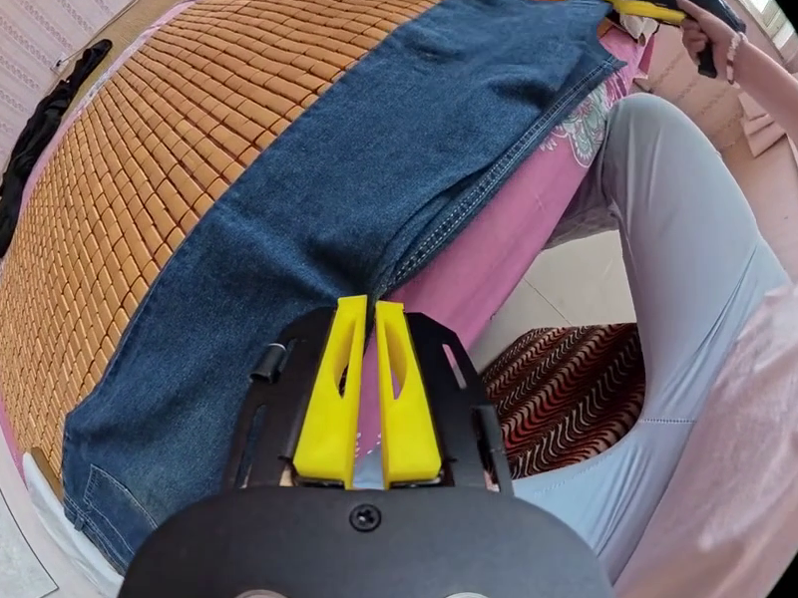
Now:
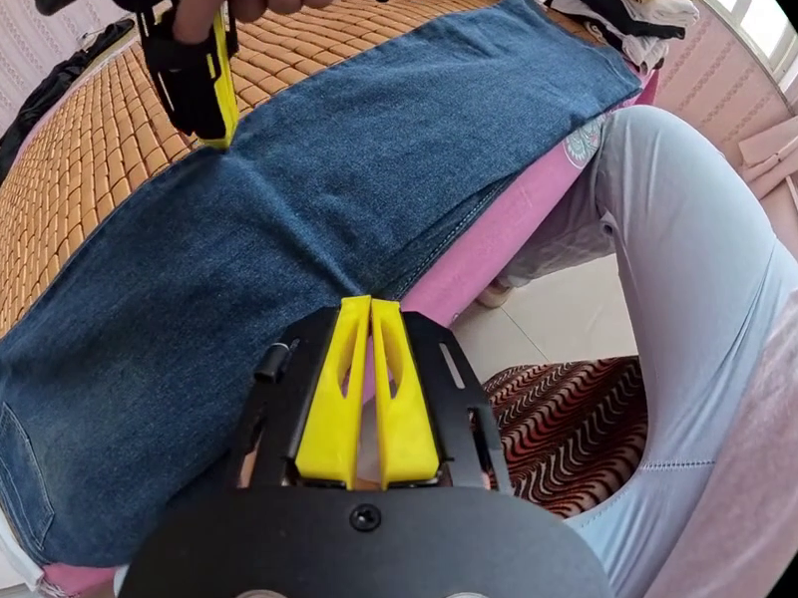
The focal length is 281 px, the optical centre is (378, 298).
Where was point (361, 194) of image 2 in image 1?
[417, 234]
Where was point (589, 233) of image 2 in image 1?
[597, 214]
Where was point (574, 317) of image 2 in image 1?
[587, 275]
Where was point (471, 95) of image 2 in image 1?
[491, 117]
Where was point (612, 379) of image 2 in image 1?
[620, 343]
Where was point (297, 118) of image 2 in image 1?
[344, 161]
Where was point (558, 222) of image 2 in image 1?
[568, 204]
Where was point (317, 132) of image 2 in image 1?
[367, 175]
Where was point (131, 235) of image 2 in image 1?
[214, 288]
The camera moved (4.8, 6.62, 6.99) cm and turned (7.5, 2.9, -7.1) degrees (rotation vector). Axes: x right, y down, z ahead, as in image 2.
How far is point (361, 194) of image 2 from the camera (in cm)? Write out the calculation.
Match in image 1: (417, 234)
Lens distortion: small
With the camera's turn undone = (417, 234) rotated by (-7.5, -2.9, 7.1) degrees = (407, 276)
Shift in y = 276 - 194 = 82 px
Pixels from centre = 276 - 298 = -22 px
Depth = (focal length * move down - pixels from centre * move ahead) / shift = (281 * 6.62 - (-22) * 6.99) / 82 = (1860.22 - (-153.78)) / 82 = 2014 / 82 = 24.6 cm
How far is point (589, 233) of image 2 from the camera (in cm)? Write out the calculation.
Match in image 1: (597, 214)
Lens distortion: too large to triangulate
Depth ~ 43.2 cm
